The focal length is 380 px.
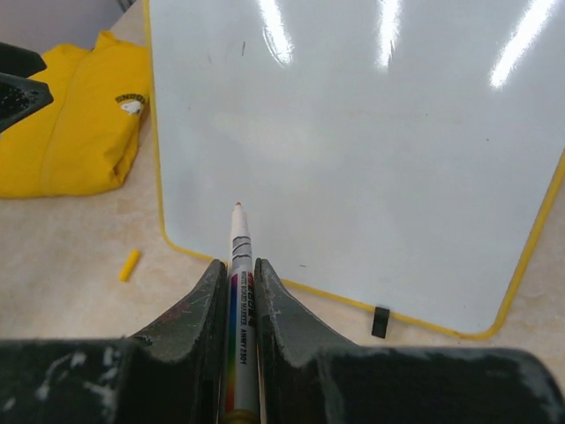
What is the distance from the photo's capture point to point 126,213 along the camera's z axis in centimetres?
51.5

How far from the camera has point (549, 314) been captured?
1.210 ft

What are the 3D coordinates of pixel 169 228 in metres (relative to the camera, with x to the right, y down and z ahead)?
(-0.130, 0.019, 0.428)

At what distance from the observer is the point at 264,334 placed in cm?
9.2

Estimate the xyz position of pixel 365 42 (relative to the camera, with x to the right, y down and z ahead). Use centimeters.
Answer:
(6.1, -12.4, 28.5)

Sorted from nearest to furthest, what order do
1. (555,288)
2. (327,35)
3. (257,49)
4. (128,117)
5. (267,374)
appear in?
(267,374)
(327,35)
(257,49)
(555,288)
(128,117)

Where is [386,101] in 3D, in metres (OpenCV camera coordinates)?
(0.078, -0.084, 0.296)

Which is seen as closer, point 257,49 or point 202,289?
point 202,289

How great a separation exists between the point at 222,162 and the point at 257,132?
0.160 feet

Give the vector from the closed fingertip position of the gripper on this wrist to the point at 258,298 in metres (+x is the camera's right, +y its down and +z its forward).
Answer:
(0.008, 0.005, -0.031)

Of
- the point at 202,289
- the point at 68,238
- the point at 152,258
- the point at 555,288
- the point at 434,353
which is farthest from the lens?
the point at 68,238

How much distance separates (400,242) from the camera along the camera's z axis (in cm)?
33.7

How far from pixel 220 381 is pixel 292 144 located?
0.862 ft

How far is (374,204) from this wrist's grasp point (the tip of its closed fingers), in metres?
0.208

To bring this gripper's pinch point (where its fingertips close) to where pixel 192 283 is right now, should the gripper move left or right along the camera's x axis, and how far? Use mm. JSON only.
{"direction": "left", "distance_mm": 92}

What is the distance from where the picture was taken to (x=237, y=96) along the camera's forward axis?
0.337 m

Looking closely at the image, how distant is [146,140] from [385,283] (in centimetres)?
41.8

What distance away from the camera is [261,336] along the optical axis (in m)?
0.100

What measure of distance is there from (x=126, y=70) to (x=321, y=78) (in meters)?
0.409

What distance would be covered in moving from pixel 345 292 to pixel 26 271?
0.432 meters

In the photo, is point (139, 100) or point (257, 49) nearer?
point (257, 49)

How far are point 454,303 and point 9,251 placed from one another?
57.4 centimetres

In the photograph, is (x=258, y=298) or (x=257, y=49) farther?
(x=257, y=49)

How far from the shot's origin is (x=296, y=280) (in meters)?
0.392

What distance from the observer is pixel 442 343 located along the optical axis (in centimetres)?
37.0

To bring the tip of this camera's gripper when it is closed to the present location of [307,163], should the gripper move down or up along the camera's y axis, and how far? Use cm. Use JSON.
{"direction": "up", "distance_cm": 6.4}

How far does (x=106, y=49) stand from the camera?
59.7cm
